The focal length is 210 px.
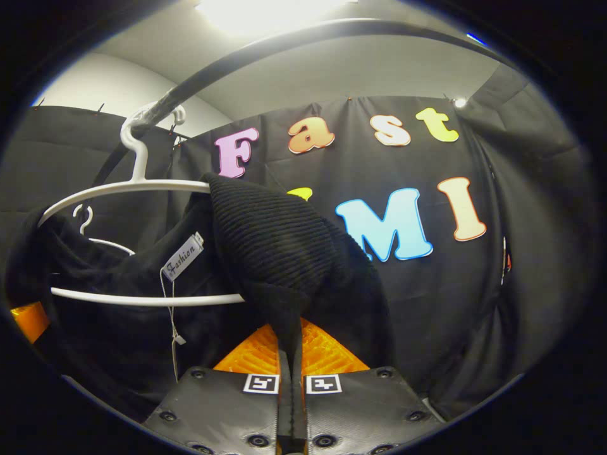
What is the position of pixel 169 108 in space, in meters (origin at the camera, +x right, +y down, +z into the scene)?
(-0.101, -0.106, 0.104)

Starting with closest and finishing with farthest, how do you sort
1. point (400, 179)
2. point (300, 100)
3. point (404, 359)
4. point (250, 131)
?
point (404, 359)
point (400, 179)
point (250, 131)
point (300, 100)

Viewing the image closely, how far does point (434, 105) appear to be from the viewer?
2.574ft

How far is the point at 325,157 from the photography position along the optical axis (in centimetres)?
83.6

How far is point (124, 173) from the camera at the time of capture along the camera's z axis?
2.126 ft

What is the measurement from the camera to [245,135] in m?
0.953

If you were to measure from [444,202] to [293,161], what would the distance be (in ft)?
2.192

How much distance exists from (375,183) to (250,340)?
0.765 meters

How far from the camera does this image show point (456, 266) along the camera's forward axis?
1.836 ft

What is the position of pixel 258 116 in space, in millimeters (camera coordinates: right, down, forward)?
(-246, -731, 988)

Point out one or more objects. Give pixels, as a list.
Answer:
- collar label (182, 256)
- white hanger (131, 186)
- empty hanger (117, 246)

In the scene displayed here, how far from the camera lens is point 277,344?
0.097m

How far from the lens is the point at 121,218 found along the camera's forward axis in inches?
24.03

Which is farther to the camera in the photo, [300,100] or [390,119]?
[300,100]

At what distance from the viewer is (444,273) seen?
1.857 ft

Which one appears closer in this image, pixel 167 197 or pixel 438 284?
pixel 438 284

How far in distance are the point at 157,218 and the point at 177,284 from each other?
890 mm

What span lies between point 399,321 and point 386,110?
1118 millimetres
